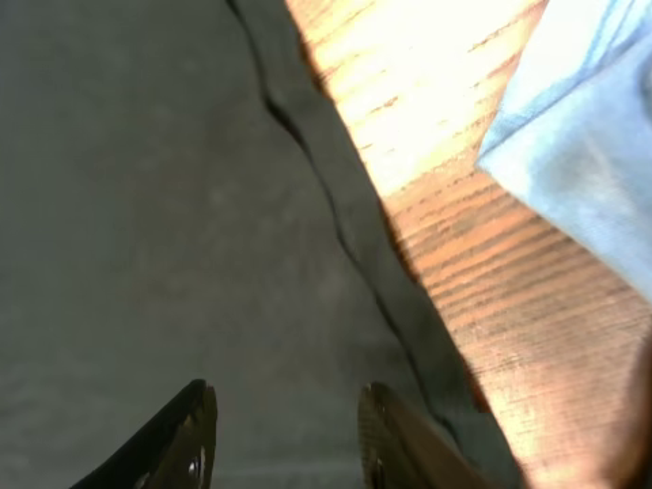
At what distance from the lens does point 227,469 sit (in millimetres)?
216

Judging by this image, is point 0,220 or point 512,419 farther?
point 0,220

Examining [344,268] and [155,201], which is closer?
[344,268]

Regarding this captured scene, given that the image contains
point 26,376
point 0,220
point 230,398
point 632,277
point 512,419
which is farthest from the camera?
point 26,376

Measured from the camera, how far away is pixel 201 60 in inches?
6.07

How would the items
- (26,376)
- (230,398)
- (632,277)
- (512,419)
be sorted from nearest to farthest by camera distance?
1. (632,277)
2. (512,419)
3. (230,398)
4. (26,376)

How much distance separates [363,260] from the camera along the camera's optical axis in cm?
15.7

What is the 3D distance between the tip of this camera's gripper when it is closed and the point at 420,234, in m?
0.076

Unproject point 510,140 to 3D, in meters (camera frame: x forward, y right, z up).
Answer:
(0.120, 0.048, 0.027)

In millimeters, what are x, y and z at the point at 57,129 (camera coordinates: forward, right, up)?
(187, -121, 52)

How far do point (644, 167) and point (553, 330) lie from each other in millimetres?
55

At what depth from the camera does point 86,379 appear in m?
0.237

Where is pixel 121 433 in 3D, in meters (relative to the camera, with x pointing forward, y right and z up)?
(0.242, -0.117, -0.109)

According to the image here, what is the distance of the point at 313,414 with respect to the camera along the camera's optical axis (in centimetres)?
18.7

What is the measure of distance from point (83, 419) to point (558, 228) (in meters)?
0.266

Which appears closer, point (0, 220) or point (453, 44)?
point (453, 44)

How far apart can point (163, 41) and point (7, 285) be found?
178mm

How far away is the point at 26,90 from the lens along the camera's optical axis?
18.7 cm

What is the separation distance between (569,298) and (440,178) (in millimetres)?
52

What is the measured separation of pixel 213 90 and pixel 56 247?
126mm

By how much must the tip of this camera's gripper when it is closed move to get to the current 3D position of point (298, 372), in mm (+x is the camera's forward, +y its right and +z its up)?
(88, -3, -19)

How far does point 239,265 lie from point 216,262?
0.036ft

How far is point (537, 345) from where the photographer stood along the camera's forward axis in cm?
14.6

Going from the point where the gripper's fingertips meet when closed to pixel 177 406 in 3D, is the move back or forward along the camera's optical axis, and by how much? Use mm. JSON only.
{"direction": "back", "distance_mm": 19}

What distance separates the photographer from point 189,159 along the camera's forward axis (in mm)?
169

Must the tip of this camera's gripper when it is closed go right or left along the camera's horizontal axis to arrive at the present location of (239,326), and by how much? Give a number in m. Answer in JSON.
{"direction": "left", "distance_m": 0.028}

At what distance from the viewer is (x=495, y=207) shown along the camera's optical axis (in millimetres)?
137
